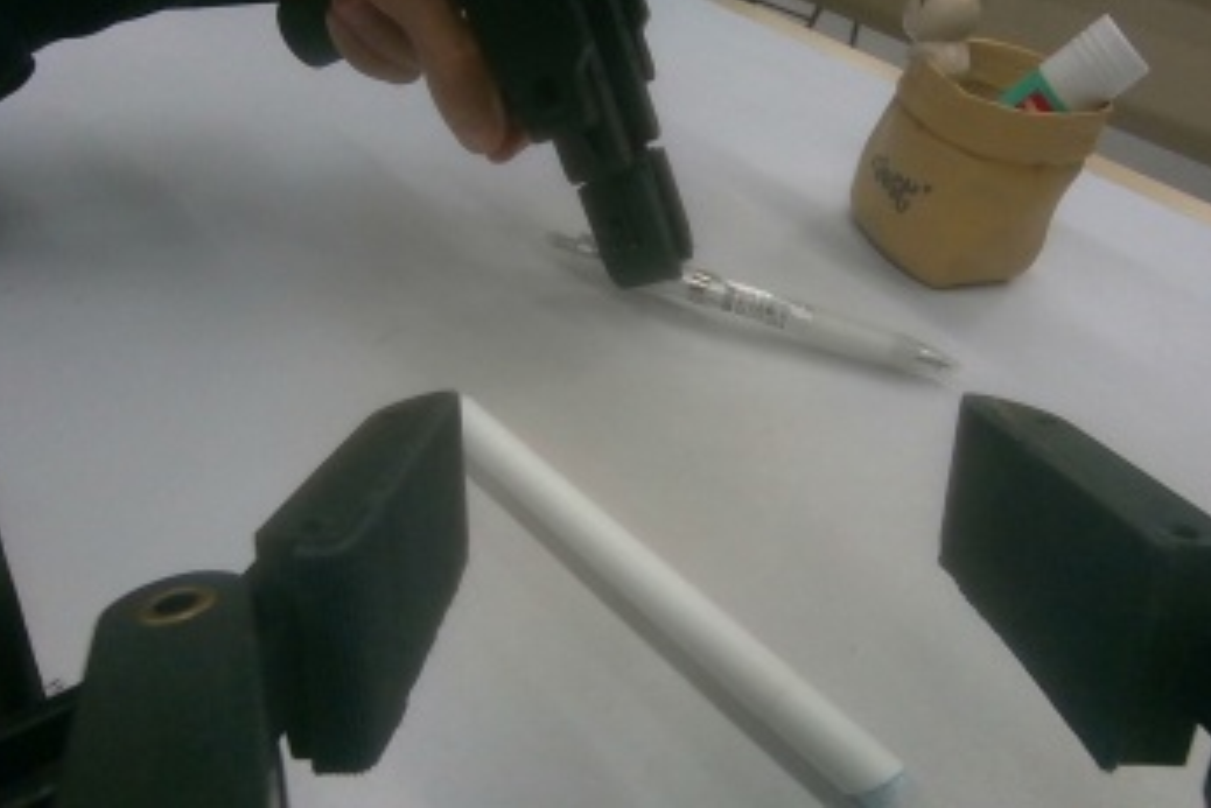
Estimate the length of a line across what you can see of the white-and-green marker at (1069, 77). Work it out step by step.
True span ~ 2.3 cm
Endpoints: (1053, 56), (1091, 106)
Span in the image = sqrt((1091 - 1053)**2 + (106 - 56)**2) = 63 px
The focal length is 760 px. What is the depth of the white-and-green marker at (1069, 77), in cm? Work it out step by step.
Distance = focal length * true span / span in the image = 760 * 2.3 / 63 = 27.7 cm
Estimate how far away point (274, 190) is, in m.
0.31
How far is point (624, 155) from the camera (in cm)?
23.5
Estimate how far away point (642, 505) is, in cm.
21.3
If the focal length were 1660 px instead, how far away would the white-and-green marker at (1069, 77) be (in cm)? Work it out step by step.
Distance = focal length * true span / span in the image = 1660 * 2.3 / 63 = 60.6 cm
